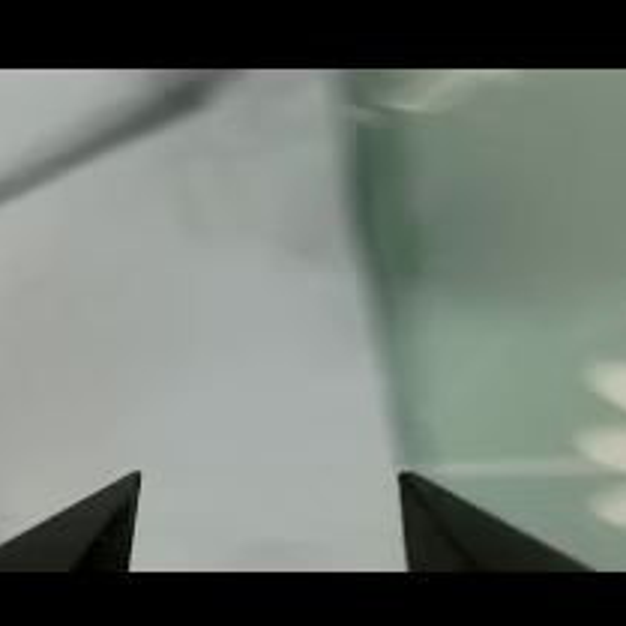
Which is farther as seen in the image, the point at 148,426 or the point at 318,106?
the point at 148,426

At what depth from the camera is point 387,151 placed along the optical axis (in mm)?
201

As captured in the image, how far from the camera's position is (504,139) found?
0.184 meters

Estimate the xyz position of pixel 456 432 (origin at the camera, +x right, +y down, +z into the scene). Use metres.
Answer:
(0.046, 0.039, 0.222)

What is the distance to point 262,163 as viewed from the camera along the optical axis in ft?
0.739

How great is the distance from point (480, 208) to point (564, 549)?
11.0 centimetres

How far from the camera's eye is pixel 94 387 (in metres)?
0.314

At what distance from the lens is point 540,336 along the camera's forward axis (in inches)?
7.76

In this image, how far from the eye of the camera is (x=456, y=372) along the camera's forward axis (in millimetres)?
214

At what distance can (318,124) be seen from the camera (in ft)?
0.689

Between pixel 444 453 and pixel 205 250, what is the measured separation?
0.110 meters

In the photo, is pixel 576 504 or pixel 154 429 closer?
pixel 576 504

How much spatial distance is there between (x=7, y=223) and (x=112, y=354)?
0.076 metres

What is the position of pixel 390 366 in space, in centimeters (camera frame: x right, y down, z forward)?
(2.5, 1.8, 22.6)

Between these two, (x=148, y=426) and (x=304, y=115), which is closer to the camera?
(x=304, y=115)

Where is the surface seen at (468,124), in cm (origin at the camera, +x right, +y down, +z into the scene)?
(4.0, -4.9, 18.7)

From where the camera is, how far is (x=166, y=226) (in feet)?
0.837

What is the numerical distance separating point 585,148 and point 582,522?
4.35 inches

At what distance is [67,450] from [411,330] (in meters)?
0.215

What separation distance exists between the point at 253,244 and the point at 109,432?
0.139 metres

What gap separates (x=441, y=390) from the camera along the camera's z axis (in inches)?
8.64
